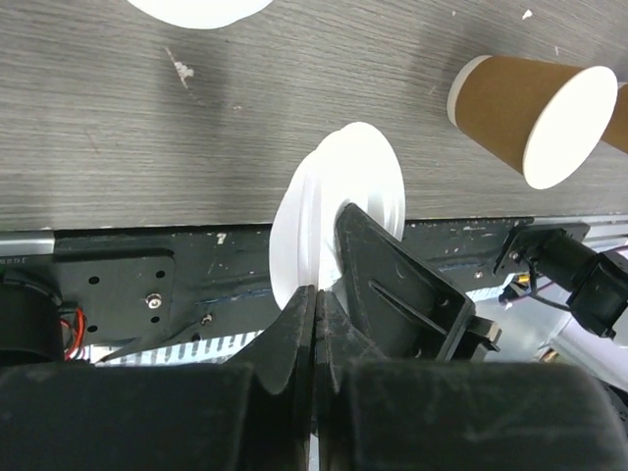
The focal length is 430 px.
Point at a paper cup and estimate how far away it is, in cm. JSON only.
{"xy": [530, 107], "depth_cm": 27.5}
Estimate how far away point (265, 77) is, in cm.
25.7
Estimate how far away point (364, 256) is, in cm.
19.9
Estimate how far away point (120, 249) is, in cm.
26.9
